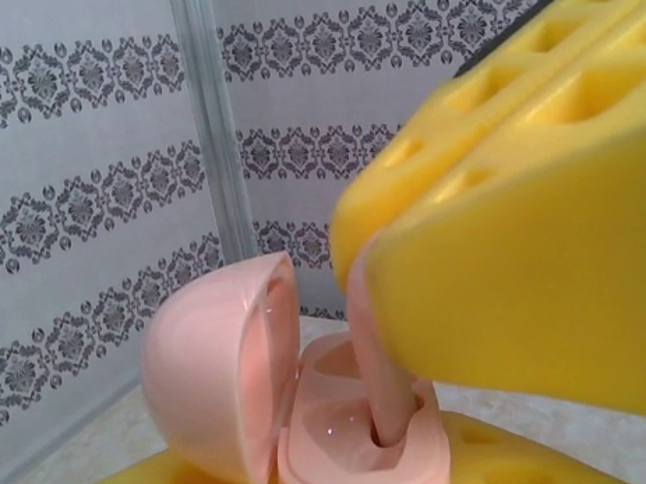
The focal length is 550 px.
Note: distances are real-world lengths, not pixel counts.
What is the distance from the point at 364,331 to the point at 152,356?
25mm

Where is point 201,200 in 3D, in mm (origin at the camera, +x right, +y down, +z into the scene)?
(-167, -58, 773)

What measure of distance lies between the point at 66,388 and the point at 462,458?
622mm

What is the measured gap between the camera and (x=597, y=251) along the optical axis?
0.05 meters

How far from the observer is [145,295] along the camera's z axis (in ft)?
2.28

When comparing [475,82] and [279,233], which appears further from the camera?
[279,233]

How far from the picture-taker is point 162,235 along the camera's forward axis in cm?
71.4

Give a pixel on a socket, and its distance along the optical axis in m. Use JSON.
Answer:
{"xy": [334, 431], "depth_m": 0.071}

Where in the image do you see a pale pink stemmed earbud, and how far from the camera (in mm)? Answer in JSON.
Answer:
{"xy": [384, 373], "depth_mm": 70}

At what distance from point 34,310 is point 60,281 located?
4.0cm

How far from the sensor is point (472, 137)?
0.07m

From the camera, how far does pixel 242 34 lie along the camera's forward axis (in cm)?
70.4

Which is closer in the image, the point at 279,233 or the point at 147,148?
the point at 147,148

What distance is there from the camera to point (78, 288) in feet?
2.01

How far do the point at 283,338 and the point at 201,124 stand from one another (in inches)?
27.96

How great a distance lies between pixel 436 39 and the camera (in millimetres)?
592

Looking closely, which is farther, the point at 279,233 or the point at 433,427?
the point at 279,233

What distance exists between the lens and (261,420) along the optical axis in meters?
0.07

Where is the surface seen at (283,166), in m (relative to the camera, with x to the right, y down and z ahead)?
(-0.052, -0.102, 0.751)
